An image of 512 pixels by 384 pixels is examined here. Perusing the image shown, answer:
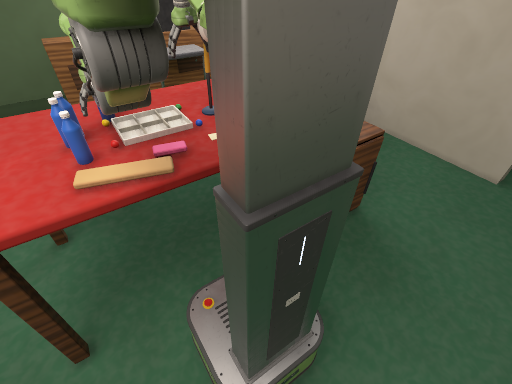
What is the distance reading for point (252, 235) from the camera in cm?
43.6

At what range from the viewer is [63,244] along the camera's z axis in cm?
162.7

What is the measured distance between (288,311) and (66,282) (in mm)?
1310

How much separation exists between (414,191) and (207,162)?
1773 mm

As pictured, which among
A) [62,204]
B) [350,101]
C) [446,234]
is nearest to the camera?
[350,101]

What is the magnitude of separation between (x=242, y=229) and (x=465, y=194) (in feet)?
7.48

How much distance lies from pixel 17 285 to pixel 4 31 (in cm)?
301.6

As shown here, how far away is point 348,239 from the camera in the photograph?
169.2 cm

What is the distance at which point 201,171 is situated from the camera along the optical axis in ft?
3.06

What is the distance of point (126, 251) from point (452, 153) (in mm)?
2656

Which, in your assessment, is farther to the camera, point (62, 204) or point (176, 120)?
point (176, 120)

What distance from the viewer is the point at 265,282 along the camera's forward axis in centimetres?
55.8

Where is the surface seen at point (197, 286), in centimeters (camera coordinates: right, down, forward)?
(-31.0, 50.0, 143.1)

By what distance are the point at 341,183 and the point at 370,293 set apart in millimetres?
1148

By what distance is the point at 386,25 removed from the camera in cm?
37.5

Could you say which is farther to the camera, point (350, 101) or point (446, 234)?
point (446, 234)

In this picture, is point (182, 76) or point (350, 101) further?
point (182, 76)

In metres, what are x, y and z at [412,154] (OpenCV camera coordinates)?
(1.429, -0.342, 2.469)

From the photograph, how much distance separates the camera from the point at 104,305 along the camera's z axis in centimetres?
134.4

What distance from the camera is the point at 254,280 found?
52.6 cm

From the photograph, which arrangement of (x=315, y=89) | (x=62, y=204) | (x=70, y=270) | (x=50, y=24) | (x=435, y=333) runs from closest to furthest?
(x=315, y=89)
(x=62, y=204)
(x=435, y=333)
(x=70, y=270)
(x=50, y=24)

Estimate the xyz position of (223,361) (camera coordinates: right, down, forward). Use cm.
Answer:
(-11.3, 59.0, 94.1)

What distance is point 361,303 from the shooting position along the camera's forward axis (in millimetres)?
1373
